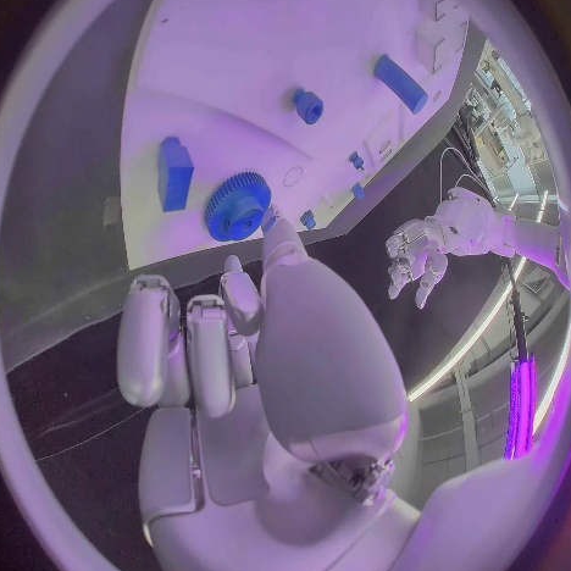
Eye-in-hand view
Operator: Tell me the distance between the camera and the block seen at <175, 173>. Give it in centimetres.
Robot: 5.7 cm
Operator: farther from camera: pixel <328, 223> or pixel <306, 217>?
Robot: Pixel <328, 223>
